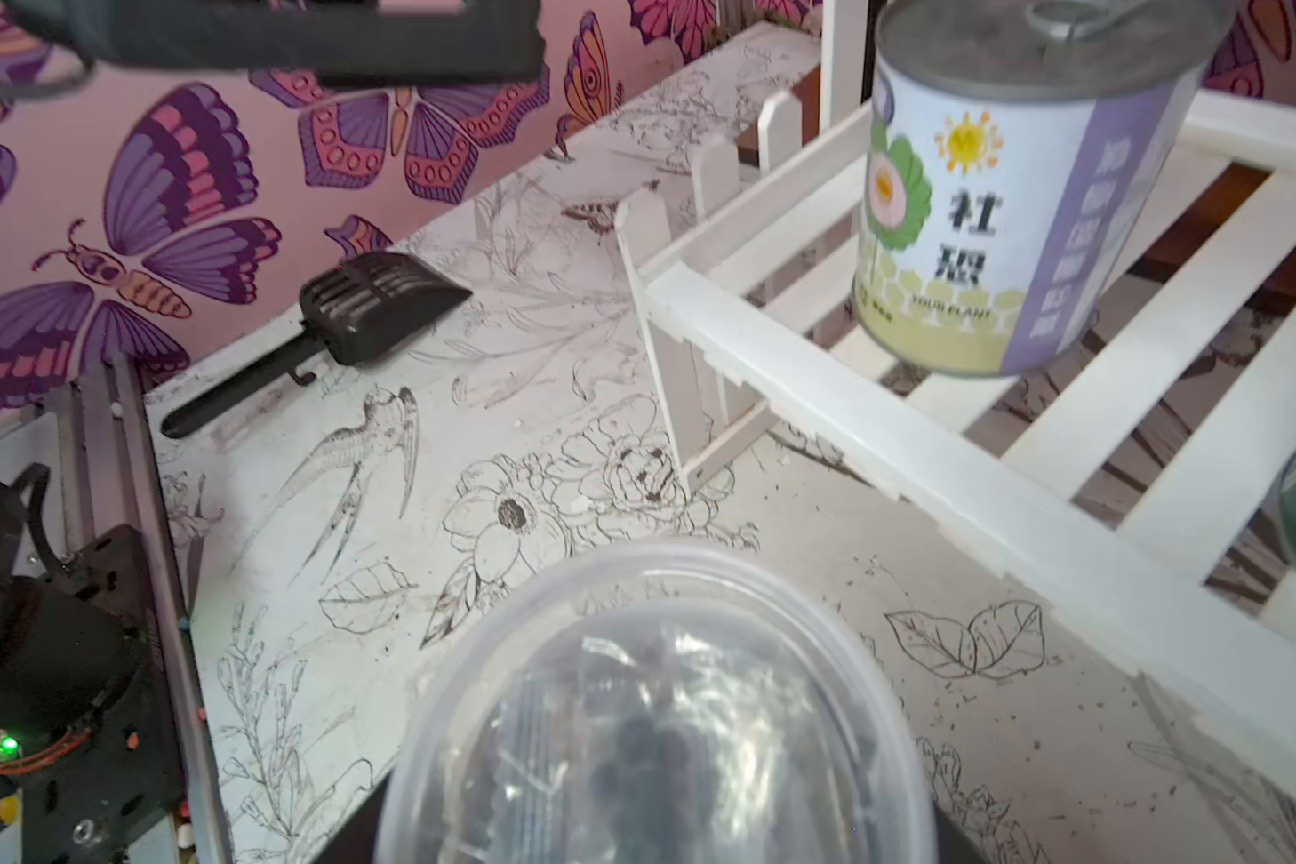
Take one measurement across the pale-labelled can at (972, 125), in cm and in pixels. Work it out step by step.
Physical span ≈ 7.2 cm
Edge pixels: (875, 79), (1140, 205)
Span in the image = √((1140 − 875)² + (205 − 79)²) = 293 px
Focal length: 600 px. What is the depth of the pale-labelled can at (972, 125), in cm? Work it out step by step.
Distance = focal length × physical span ÷ span in the image = 600 × 7.2 ÷ 293 = 14.7 cm
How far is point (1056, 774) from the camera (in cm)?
23.6
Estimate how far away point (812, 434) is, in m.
0.19
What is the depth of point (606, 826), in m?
0.08
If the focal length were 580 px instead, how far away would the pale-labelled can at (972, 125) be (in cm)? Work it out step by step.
Distance = focal length × physical span ÷ span in the image = 580 × 7.2 ÷ 293 = 14.3 cm
